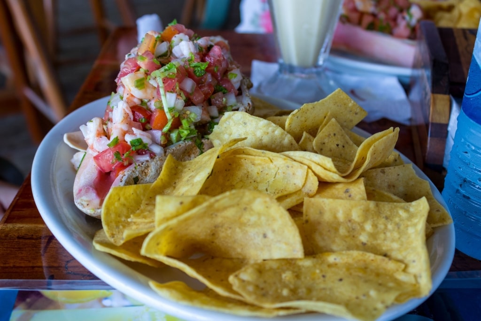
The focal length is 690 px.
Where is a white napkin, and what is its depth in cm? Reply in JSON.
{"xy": [357, 89], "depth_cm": 67.6}
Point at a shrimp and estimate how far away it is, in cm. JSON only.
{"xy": [121, 121], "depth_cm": 46.8}
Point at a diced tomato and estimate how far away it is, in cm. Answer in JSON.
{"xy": [110, 157], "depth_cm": 46.7}
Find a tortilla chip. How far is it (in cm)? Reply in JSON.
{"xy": [229, 230], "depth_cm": 40.5}
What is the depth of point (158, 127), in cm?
47.9
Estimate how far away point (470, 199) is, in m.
0.45
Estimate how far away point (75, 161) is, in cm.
49.8
